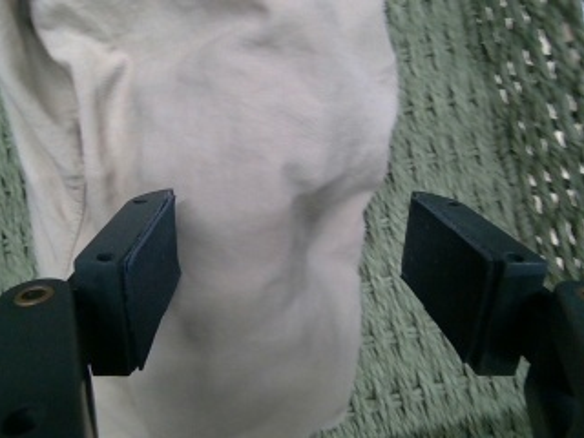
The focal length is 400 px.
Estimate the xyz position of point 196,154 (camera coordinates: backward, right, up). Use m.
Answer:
(-0.108, -0.027, 0.018)

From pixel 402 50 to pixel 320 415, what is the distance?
164mm

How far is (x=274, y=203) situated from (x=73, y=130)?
7.0cm

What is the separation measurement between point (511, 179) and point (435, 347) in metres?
0.085

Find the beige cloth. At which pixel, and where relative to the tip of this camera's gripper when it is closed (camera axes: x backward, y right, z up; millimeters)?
(245, 183), offset (0, -16, 12)

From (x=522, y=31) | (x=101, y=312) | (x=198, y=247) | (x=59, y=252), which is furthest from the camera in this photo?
(x=522, y=31)

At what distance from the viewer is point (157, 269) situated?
0.085 metres

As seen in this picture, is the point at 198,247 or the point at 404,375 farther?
the point at 404,375

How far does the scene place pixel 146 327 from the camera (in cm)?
7.9

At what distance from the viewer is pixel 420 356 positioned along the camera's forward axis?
183mm

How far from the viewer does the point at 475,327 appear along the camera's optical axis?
8.0cm

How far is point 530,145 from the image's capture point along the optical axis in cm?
17.5

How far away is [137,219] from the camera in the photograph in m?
0.084

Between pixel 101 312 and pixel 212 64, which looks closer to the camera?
pixel 101 312

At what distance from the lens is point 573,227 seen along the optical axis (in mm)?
162

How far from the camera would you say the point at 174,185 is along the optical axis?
0.321 feet

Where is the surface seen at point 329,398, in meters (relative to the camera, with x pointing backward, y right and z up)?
(-0.139, 0.013, -0.063)
